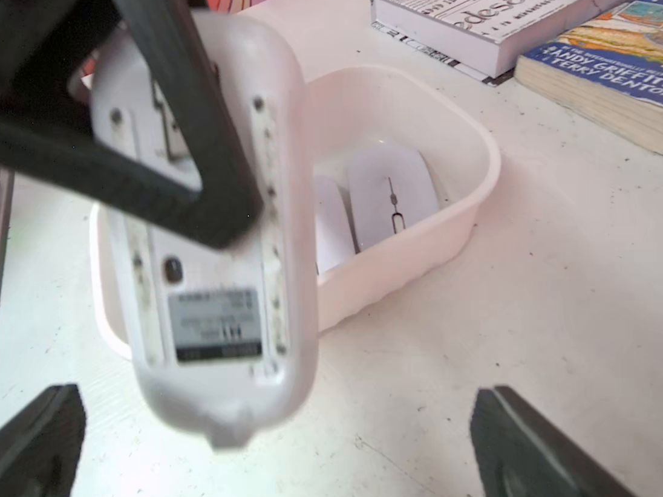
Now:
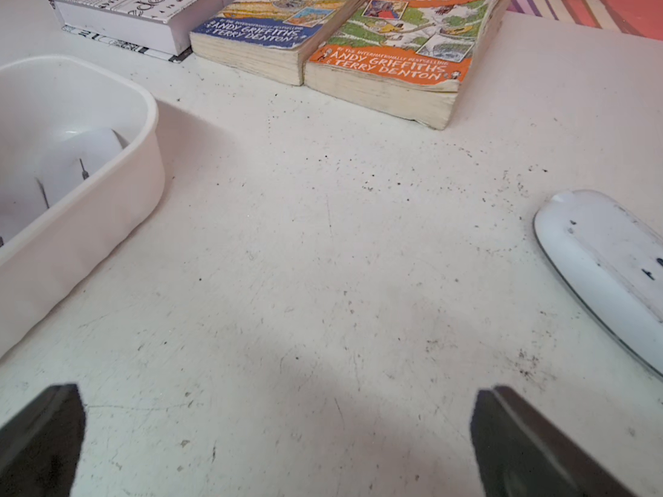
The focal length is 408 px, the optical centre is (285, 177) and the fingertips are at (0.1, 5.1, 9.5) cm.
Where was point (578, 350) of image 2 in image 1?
out of view
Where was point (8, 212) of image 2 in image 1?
[316, 211]
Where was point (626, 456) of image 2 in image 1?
out of view
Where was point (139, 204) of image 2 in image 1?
[446, 250]
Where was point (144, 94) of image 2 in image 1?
[486, 138]
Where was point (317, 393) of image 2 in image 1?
out of view
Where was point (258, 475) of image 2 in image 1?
out of view
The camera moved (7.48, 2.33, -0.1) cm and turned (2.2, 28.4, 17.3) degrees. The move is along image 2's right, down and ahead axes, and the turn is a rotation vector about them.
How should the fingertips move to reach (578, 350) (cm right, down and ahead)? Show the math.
In image 1: out of view, so can't triangulate
Depth: about 20.8 cm
Right of the camera: about 15.1 cm
Down from the camera: about 8.2 cm
From the fingertips = (right, down, depth) - fingertips = (15.1, 8.2, 20.8) - (0.1, 5.1, 9.5) = (15.0, 3.1, 11.3) cm
Is that point where the fingertips would close? no
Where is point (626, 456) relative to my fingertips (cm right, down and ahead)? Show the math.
In image 1: out of view, so can't triangulate
Depth: about 17.8 cm
Right of the camera: about 15.0 cm
Down from the camera: about 11.4 cm
From the fingertips = (right, down, depth) - fingertips = (15.0, 11.4, 17.8) - (0.1, 5.1, 9.5) = (14.9, 6.3, 8.3) cm
Is that point where the fingertips would close? no
